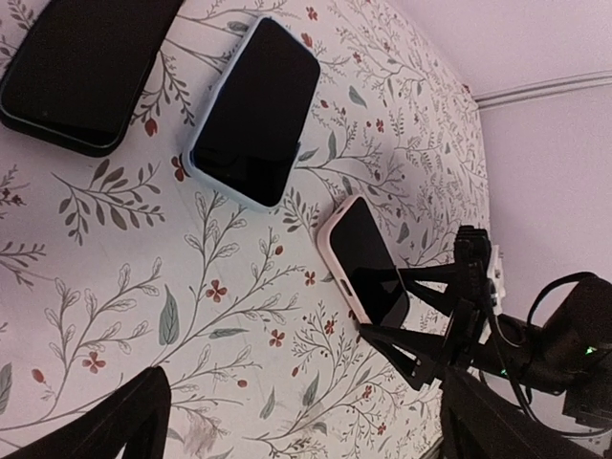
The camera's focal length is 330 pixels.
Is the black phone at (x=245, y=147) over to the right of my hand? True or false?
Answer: false
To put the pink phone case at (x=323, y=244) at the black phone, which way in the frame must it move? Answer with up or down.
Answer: up
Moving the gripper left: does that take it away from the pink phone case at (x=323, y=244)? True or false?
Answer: true
